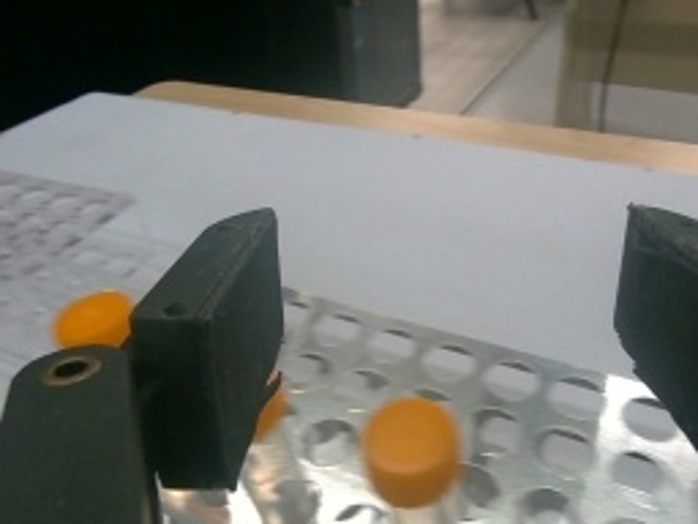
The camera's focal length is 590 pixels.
**checking depth order, the orange-capped tube @ column 415, row 454 or the surface at column 312, row 317 nearer the camera?**
The orange-capped tube @ column 415, row 454

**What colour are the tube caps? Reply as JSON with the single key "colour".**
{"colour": "orange"}

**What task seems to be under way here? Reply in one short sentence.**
The gripper seems to be getting ready to grasp a capped tube in the rack.

**How far is the orange-capped tube @ column 415, row 454 located from the point @ column 595, row 432? Round it.**
9 centimetres

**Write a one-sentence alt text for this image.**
A dark two-fingered gripper hovers over capped tubes in a perforated metal rack on a pale tabletop.

**How much depth separates the point @ column 595, row 432 from the surface at column 369, row 83? Round it.**
168 centimetres

**depth check: the surface at column 1, row 181 beyond the surface at column 219, row 75? Yes or no?**
No

